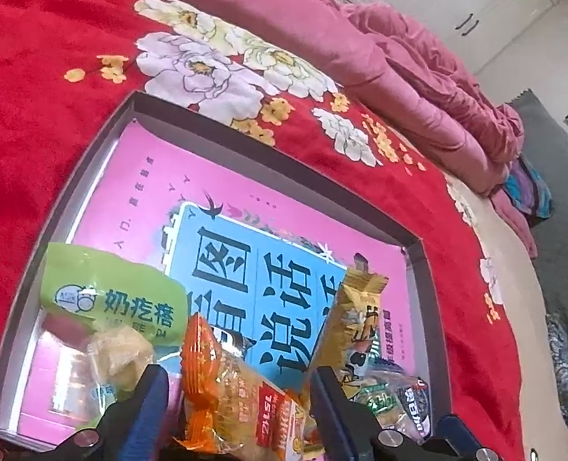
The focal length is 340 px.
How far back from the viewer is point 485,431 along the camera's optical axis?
0.304 m

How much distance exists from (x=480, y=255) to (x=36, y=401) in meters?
0.613

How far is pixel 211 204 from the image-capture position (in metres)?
0.232

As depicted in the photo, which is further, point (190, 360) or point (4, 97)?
point (4, 97)

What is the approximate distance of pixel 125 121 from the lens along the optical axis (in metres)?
0.210

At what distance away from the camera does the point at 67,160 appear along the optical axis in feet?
0.577

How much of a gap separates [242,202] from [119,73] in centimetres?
16.6

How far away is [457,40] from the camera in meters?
2.178

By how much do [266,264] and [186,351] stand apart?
0.421 feet

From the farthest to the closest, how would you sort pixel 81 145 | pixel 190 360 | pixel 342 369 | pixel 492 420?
pixel 492 420, pixel 81 145, pixel 342 369, pixel 190 360

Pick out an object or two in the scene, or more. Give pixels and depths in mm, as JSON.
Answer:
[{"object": "pink printed floor", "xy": [117, 194], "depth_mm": 189}, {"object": "green snack pack", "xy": [110, 295], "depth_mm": 135}, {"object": "tall yellow pack", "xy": [349, 328], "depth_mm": 159}, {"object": "orange-yellow pack", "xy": [242, 396], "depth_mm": 104}]

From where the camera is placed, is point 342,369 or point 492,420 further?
point 492,420

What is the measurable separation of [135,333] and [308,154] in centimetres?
26.3

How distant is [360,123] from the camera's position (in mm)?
461

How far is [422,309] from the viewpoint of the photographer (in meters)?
0.301

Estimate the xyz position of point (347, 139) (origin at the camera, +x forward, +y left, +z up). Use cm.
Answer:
(38.0, -7.5, 10.7)

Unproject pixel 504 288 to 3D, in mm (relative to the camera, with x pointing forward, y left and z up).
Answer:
(622, -491, -104)

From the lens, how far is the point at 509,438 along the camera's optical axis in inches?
12.88
